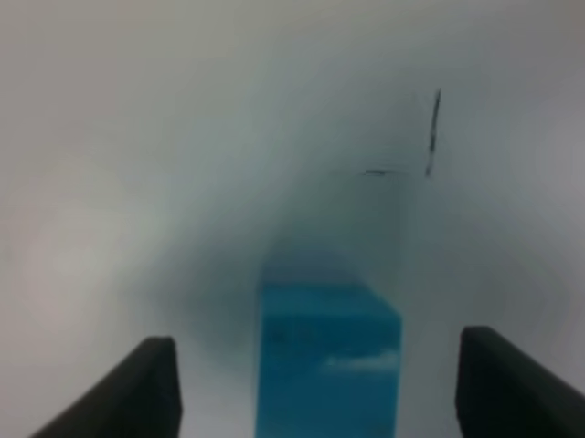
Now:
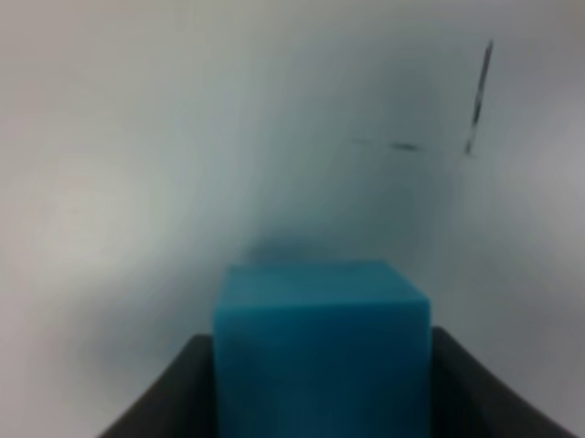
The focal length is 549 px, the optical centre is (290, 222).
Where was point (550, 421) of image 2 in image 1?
on the gripper
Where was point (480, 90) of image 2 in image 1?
[433, 127]
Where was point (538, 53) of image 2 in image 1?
[478, 95]
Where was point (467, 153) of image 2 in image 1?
[427, 175]
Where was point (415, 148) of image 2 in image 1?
[385, 175]
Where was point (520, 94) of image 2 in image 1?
[466, 128]
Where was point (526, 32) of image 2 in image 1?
[467, 79]
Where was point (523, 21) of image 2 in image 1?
[463, 71]
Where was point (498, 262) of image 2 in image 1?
[459, 262]
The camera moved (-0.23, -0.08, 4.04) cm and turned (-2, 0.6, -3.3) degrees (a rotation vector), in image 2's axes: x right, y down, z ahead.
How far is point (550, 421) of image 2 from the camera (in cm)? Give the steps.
Match in image 1: it moves with the camera, so can't triangulate
Estimated depth ~ 9.2 cm
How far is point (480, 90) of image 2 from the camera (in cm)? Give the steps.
Match in image 1: (433, 127)
Lens distortion: small
Without the rotation = (433, 127) rotated by (2, -0.6, 3.3) degrees = (434, 116)
Shift in x = 434 - 480 = -46 px
Pixels from centre = 434 - 290 = 144 px
Depth = (focal length * move right - pixels from centre * move ahead) / shift = (549 * (-0.23) - 144 * 4.04) / (-46) = (-126.27 - 581.76) / (-46) = -708.03 / (-46) = 15.4 cm
